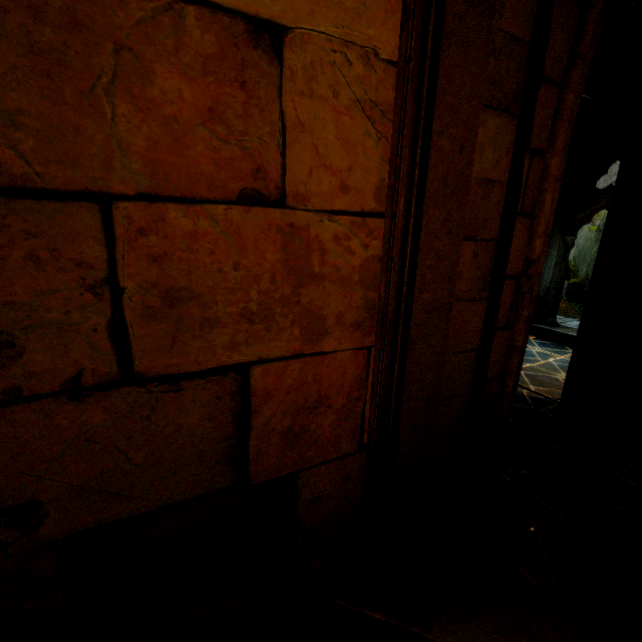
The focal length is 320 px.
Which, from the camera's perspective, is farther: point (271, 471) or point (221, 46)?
point (271, 471)

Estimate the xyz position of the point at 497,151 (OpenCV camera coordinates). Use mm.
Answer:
(1026, -985, 1870)

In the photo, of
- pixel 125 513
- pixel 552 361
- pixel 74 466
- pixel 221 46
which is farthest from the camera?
pixel 552 361

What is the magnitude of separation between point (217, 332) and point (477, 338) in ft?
5.74

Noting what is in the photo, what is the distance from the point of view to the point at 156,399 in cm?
137

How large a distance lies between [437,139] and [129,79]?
1.28 m

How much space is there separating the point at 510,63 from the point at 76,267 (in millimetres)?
2332

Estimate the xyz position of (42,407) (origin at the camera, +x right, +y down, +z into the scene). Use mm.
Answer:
(-1031, 321, 1188)

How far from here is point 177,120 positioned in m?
1.15

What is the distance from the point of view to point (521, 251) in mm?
2070

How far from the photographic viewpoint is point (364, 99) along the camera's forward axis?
4.75ft

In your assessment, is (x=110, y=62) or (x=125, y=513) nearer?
(x=110, y=62)

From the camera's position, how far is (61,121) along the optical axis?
40.1 inches

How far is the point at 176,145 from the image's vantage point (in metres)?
1.17

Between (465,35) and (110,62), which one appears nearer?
(110,62)

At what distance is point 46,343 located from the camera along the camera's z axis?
1146 mm

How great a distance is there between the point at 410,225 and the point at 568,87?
4.20 ft

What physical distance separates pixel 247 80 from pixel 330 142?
402 mm

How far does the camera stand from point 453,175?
162 cm

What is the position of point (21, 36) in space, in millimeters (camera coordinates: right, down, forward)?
(-873, -829, 936)

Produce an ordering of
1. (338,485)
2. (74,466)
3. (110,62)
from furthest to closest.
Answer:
(338,485)
(74,466)
(110,62)

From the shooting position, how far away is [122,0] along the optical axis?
39.9 inches

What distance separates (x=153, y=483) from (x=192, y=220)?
3.85 feet
